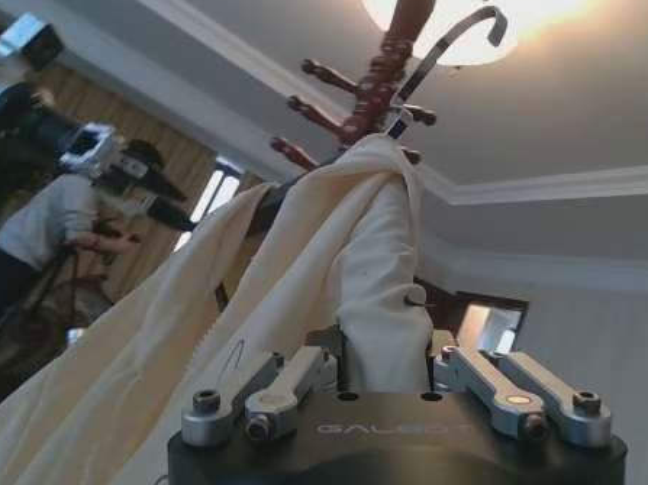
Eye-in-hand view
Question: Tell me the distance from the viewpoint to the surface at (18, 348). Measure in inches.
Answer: about 134.7 in

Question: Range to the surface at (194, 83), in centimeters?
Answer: about 433.7 cm

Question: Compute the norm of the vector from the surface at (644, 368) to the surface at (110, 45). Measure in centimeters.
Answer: about 440.1 cm

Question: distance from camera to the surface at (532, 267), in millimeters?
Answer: about 4921 mm

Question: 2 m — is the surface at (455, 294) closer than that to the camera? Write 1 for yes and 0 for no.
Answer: 0

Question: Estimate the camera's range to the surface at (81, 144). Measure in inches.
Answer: about 18.3 in

